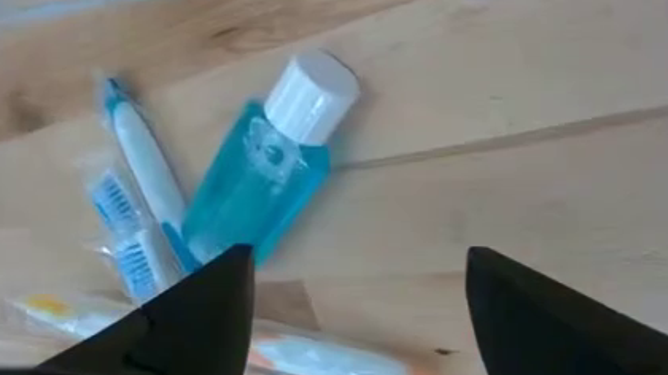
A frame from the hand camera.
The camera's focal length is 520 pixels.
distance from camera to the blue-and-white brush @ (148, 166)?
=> 0.206 m.
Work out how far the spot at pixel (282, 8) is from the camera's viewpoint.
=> 0.163 m.
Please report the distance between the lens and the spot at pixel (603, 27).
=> 0.131 m.
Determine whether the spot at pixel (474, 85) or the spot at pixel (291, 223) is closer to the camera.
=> The spot at pixel (474, 85).
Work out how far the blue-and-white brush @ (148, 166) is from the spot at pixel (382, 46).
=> 0.108 m.
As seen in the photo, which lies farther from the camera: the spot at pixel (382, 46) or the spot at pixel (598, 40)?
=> The spot at pixel (382, 46).
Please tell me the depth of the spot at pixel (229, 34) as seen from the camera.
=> 0.174 m.
